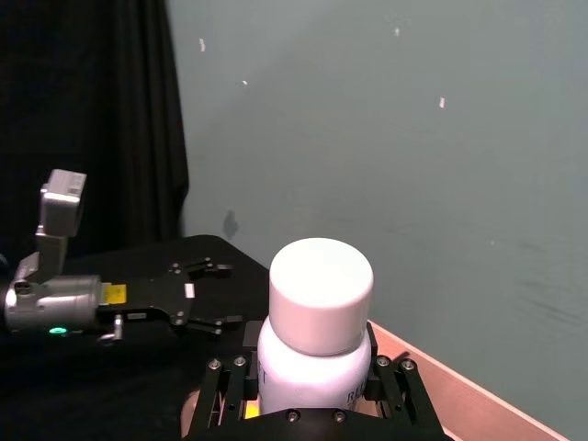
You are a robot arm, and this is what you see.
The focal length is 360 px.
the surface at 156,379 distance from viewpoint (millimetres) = 458
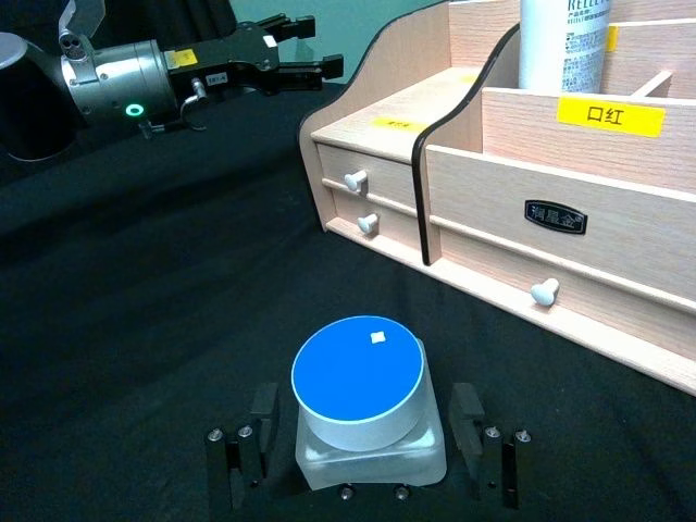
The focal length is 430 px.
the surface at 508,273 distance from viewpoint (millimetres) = 253
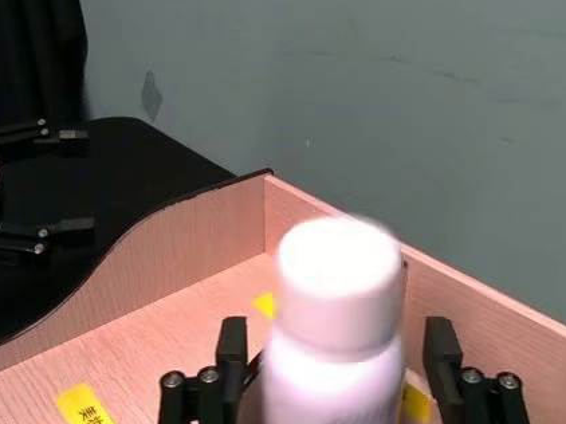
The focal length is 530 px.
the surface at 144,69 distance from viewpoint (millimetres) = 758
